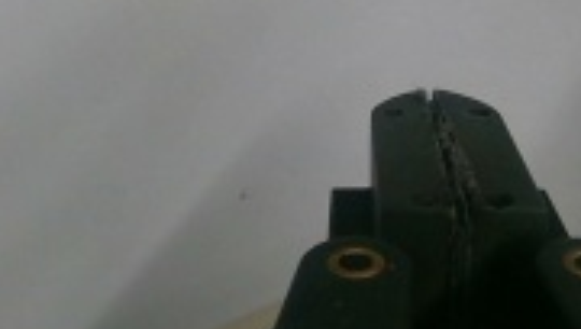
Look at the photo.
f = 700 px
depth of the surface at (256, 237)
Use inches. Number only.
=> 6.3
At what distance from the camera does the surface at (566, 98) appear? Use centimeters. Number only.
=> 17.8
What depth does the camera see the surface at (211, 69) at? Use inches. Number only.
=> 6.9
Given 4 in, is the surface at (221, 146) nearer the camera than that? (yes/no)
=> no
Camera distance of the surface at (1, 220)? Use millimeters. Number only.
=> 156
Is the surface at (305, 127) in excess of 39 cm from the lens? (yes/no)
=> no
